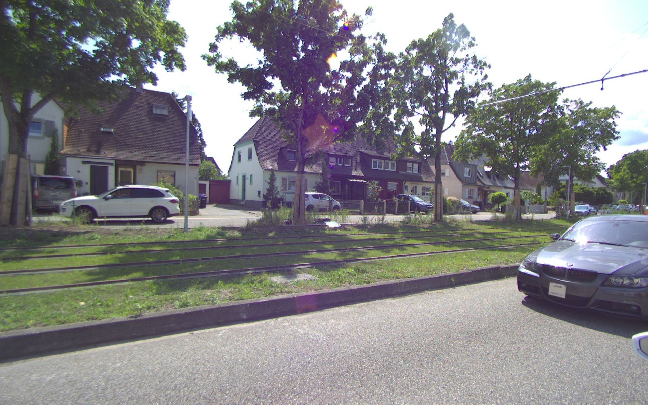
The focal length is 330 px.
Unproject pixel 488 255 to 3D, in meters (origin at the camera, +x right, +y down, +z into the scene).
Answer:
(4.34, 1.30, 8.92)

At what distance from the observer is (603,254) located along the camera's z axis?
4881 mm

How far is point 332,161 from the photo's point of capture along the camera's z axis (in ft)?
112

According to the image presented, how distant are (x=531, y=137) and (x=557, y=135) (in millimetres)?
7913

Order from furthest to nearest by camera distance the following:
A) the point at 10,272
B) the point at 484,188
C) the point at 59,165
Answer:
1. the point at 484,188
2. the point at 59,165
3. the point at 10,272

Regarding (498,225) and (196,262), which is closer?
(196,262)

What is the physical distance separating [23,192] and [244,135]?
2268 cm

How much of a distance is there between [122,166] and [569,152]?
37.2m

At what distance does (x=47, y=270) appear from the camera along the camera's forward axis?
610 centimetres

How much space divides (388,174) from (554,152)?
16026mm

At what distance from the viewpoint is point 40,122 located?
70.3ft

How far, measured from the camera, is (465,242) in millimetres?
11948

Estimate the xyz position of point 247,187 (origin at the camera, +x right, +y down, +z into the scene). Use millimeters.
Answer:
(-7581, -1638, 31800)

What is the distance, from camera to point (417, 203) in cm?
3175

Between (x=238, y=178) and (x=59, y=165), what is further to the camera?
(x=238, y=178)

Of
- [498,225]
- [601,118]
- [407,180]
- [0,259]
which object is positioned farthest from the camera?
[407,180]

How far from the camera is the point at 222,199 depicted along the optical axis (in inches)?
1428

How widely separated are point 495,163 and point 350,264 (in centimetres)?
2290

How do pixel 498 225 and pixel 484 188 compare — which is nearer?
pixel 498 225

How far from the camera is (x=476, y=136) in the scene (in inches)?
990

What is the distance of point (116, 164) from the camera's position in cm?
2366

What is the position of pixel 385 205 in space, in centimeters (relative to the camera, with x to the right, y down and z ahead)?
(515, 8, 2913)

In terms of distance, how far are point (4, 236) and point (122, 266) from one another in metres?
5.70
